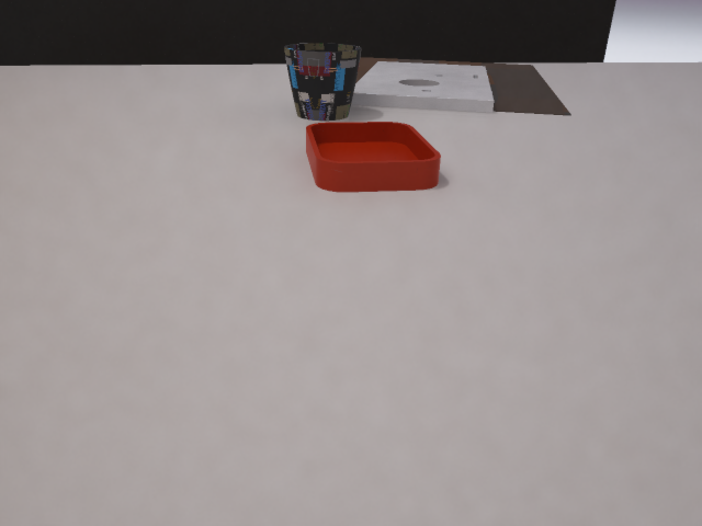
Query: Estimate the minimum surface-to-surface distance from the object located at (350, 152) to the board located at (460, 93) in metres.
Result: 0.126
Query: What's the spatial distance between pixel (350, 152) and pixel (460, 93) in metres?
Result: 0.198
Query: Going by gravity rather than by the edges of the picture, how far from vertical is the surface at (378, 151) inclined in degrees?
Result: 90
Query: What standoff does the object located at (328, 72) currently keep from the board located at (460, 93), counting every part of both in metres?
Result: 0.023
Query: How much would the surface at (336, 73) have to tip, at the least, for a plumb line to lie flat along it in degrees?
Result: 9
